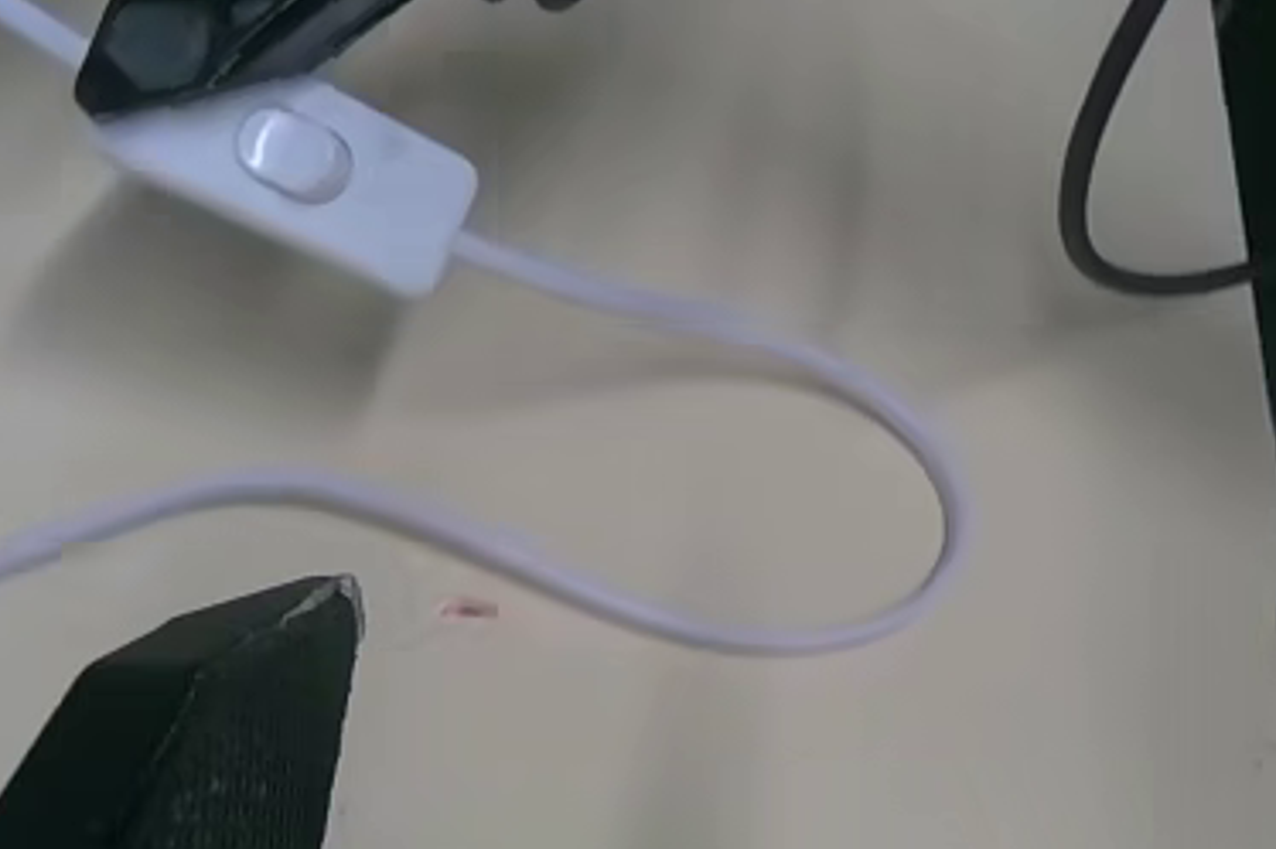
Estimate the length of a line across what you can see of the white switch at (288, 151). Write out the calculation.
Physical span ≈ 1.8 cm
Opposite edges: (239, 127), (345, 180)
Span in the image = √((345 − 239)² + (180 − 127)²) = 119 px
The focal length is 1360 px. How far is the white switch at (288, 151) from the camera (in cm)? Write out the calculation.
Depth = focal length × physical span ÷ span in the image = 1360 × 1.8 ÷ 119 = 20.6 cm
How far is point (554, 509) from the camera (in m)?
0.25
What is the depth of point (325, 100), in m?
0.22
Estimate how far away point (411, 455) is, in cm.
24.3
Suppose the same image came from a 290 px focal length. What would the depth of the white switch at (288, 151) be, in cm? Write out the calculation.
Depth = focal length × physical span ÷ span in the image = 290 × 1.8 ÷ 119 = 4.4 cm
